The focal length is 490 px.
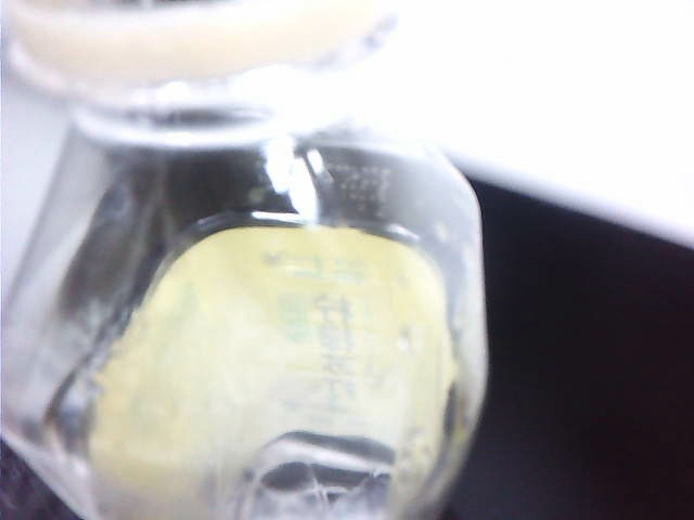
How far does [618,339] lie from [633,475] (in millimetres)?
95

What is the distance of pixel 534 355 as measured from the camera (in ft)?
0.966

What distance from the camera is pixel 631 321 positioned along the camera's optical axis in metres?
0.282

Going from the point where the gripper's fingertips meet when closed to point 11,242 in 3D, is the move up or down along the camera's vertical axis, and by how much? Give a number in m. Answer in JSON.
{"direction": "up", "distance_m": 0.051}

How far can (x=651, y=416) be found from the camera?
29.4cm

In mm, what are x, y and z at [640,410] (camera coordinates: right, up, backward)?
(170, -90, -294)

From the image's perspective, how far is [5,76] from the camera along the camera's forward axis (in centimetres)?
39.6

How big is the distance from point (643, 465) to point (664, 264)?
129mm

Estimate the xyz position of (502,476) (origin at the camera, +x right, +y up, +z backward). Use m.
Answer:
(0.098, -0.143, -0.325)

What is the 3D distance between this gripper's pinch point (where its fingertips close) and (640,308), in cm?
25.2

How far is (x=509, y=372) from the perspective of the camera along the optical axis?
0.300 metres

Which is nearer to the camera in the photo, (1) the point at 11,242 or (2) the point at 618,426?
(2) the point at 618,426

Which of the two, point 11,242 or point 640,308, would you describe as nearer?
point 640,308

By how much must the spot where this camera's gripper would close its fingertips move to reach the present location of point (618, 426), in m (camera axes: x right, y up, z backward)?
(0.169, -0.064, -0.204)

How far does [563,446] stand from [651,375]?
2.72 inches

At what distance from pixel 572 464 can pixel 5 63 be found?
50.9 cm

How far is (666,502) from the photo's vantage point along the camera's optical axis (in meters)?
0.312

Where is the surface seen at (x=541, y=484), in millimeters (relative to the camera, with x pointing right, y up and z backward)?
(122, -147, -322)

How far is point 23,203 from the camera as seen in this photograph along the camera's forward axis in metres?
0.424

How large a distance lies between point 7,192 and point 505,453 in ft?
1.472

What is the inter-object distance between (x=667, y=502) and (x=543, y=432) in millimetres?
93

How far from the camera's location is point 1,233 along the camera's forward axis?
0.433 meters

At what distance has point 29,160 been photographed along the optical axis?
16.21 inches
